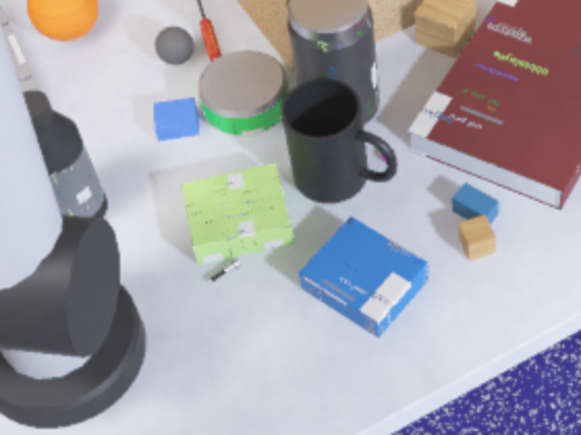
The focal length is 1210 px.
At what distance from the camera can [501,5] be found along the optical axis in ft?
3.871

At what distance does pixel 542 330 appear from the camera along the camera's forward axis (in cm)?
99.8

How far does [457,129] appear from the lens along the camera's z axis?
1096 mm

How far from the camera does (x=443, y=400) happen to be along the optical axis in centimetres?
99.5

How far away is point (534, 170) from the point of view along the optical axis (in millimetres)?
1059

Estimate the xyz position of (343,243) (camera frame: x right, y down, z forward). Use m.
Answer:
(0.045, 0.022, 1.039)

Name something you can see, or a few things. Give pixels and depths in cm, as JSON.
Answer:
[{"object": "ball", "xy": [175, 46], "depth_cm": 119.1}, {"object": "block", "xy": [474, 204], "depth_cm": 105.5}, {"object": "box", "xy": [237, 214], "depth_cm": 107.0}]

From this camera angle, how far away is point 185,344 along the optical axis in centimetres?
103.3

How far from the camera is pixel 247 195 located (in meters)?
1.080

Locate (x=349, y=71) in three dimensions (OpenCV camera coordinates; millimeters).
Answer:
(53, -130, 1074)

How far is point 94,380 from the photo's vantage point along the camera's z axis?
3.226 feet
